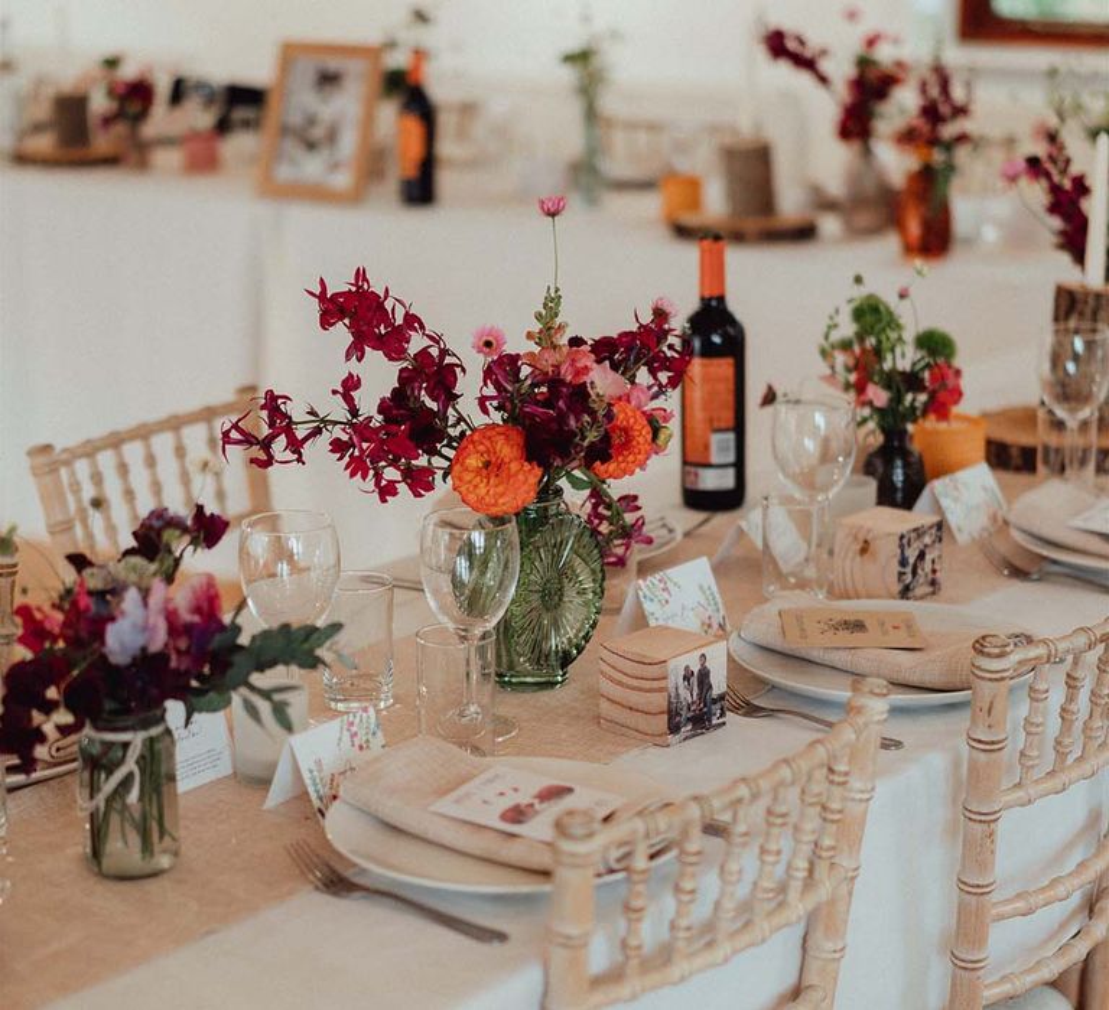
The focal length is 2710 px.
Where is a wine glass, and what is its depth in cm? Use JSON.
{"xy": [470, 586], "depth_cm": 224.7}
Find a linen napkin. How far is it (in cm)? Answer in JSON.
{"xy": [438, 776], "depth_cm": 211.3}
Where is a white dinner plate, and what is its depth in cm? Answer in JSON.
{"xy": [457, 864], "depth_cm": 200.7}
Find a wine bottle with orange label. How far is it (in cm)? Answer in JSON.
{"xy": [714, 397], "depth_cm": 292.0}
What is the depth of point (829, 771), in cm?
198.8
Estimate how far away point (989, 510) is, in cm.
292.7
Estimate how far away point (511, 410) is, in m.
2.317
